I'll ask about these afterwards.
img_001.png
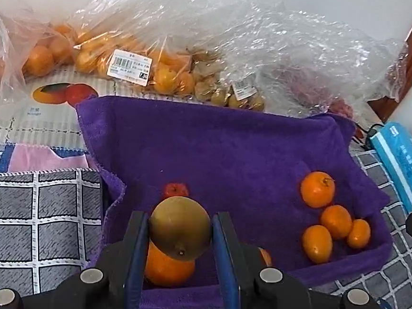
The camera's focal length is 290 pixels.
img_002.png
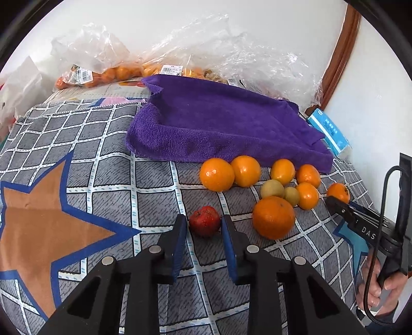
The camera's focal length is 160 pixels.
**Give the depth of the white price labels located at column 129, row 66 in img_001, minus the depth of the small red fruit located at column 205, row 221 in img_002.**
253 mm.

